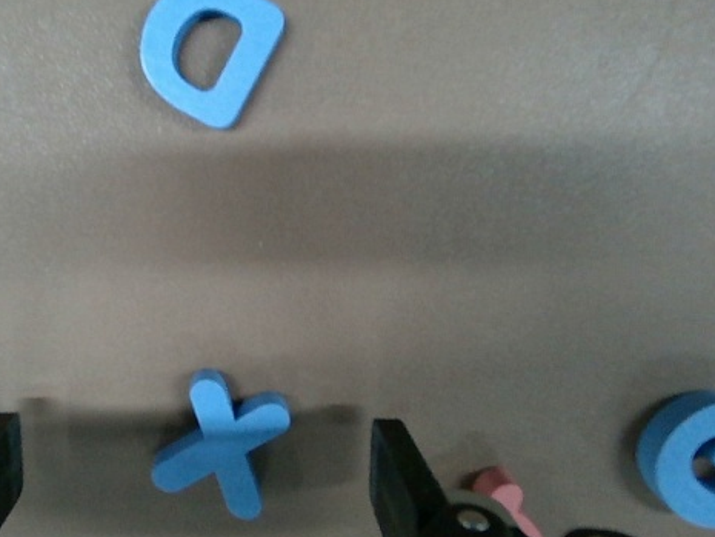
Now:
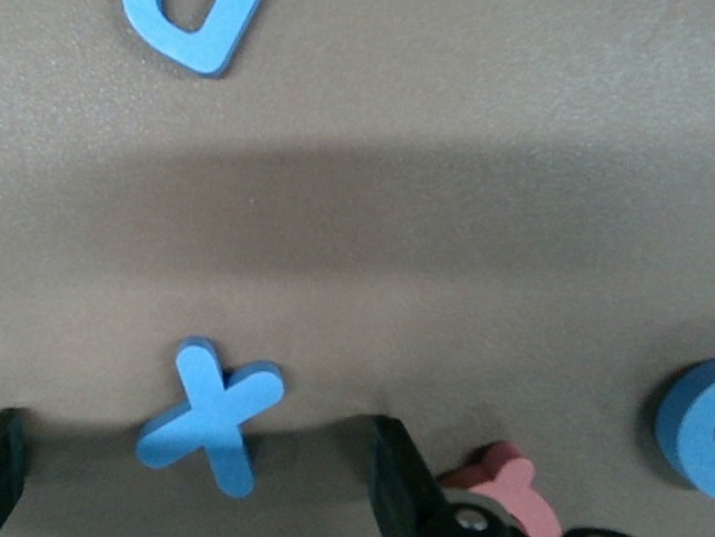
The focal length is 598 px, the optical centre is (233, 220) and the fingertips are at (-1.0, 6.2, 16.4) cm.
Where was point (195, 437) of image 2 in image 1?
[206, 463]
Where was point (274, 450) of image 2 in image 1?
[280, 468]
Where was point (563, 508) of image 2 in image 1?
[550, 530]
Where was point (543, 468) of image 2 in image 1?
[531, 493]
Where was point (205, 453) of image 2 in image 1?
[216, 478]
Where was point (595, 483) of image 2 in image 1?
[580, 507]
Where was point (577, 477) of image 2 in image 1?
[563, 501]
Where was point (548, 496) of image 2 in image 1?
[535, 519]
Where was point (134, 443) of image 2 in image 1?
[148, 467]
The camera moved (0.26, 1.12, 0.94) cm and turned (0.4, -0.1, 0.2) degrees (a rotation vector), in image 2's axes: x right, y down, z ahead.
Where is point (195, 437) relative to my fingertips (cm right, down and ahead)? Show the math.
In image 1: (206, 463)
Lens distortion: small
Without the rotation = (206, 463) rotated by (-0.4, 0.1, -0.2) degrees = (208, 468)
Shift in y = 468 − 437 = 31 px
Pixels from centre = 468 − 220 = 248 px
Depth = (focal length × move down − pixels from centre × move ahead) ÷ shift = (598 × 1.12 − 248 × 0.94) ÷ 31 = (669.76 − 233.12) ÷ 31 = 436.64 ÷ 31 = 14.1 cm
Right of the camera = (x − centre x) × depth ÷ focal length = (195 − 233) × 14.1 ÷ 598 = -0.9 cm
Down from the camera = (y − centre y) × depth ÷ focal length = (437 − 220) × 14.1 ÷ 598 = 5.1 cm
Offset = (right, down, depth) − fingertips = (-0.9, 5.1, 14.1) − (-1.0, 6.2, 16.4) = (0.1, -1.1, -2.3) cm
Would closing now pinch that exact spot? maybe
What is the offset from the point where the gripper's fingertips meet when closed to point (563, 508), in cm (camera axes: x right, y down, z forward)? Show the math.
In image 1: (550, 530)
Lens distortion: small
Without the rotation = (550, 530) rotated by (-0.4, 0.1, -0.2) degrees = (554, 534)
Shift in y = 534 − 508 = 26 px
Pixels from centre = 534 − 220 = 314 px
Depth = (focal length × move down − pixels from centre × move ahead) ÷ shift = (598 × 1.12 − 314 × 0.94) ÷ 26 = (669.76 − 295.16) ÷ 26 = 374.6 ÷ 26 = 14.4 cm
Right of the camera = (x − centre x) × depth ÷ focal length = (563 − 233) × 14.4 ÷ 598 = 7.9 cm
Down from the camera = (y − centre y) × depth ÷ focal length = (508 − 220) × 14.4 ÷ 598 = 6.9 cm
Offset = (right, down, depth) − fingertips = (7.9, 6.9, 14.4) − (-1.0, 6.2, 16.4) = (8.9, 0.7, -2.0) cm
Would closing now pinch that exact spot? no
